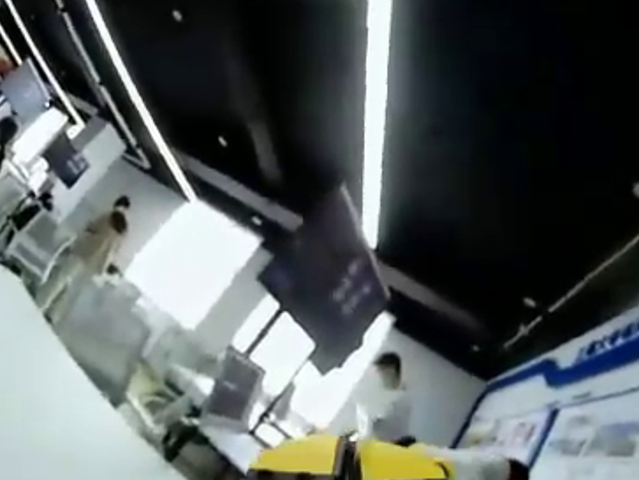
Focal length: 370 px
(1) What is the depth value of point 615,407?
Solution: 4.5 feet, roughly.
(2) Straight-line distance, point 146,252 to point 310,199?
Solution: It comes to 9.9 feet.
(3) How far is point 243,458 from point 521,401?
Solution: Best guess: 9.5 feet.
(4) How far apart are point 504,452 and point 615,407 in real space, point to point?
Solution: Approximately 4.3 feet.
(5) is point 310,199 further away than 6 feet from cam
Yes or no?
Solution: yes
